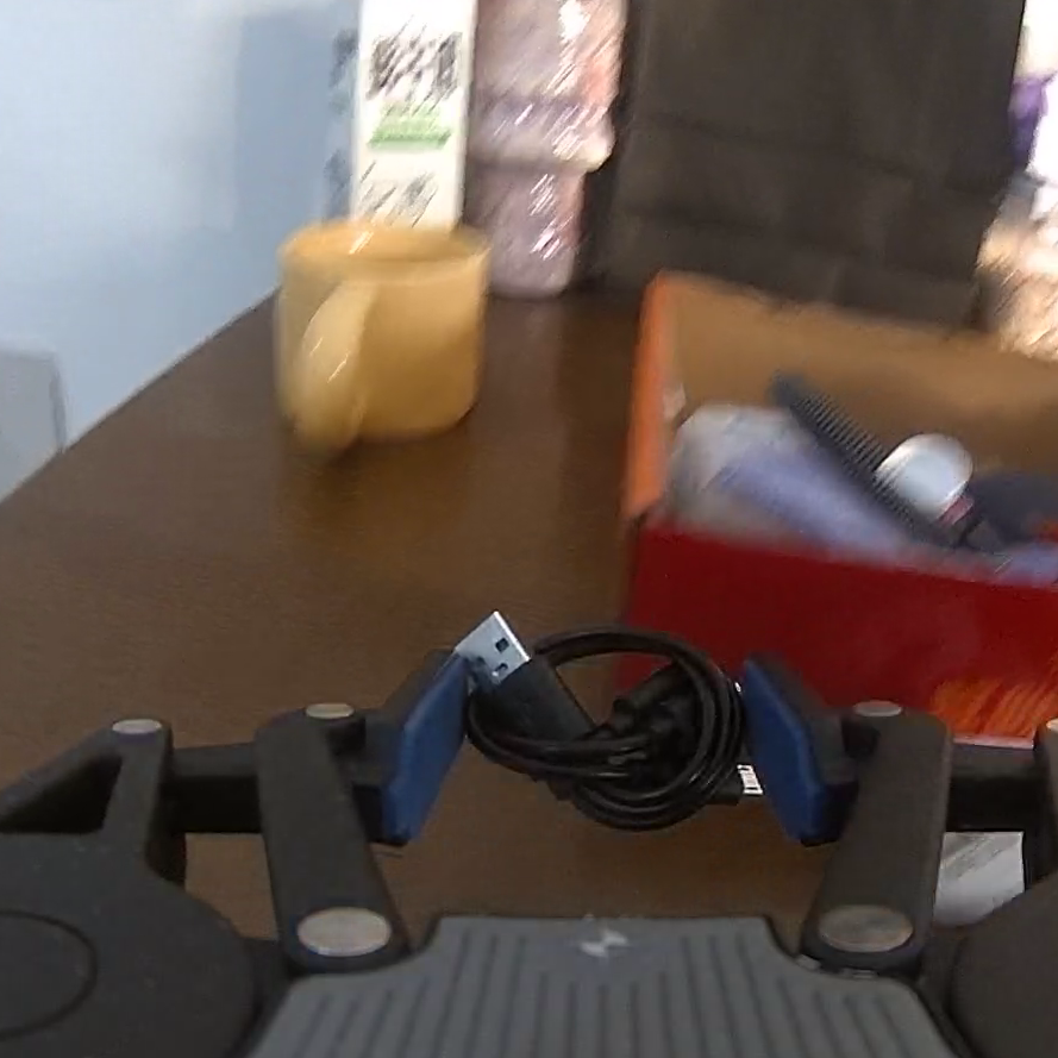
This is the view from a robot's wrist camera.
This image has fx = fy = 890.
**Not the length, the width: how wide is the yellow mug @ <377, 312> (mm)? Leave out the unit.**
93

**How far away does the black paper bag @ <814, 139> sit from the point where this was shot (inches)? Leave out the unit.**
21.6

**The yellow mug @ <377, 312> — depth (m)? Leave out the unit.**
0.352

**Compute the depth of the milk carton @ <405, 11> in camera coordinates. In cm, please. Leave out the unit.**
47.6

